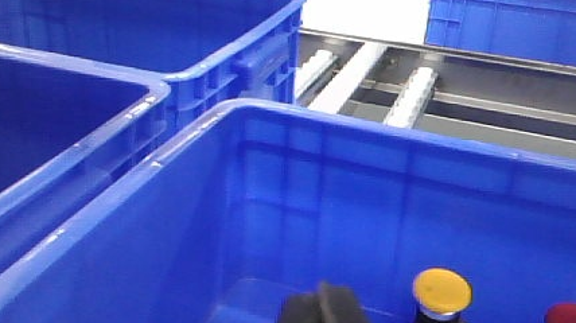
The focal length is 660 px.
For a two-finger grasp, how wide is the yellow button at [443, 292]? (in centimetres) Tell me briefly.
Around 3.8 centimetres across.
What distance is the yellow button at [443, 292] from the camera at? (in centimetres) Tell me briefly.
I'd estimate 42.3 centimetres.
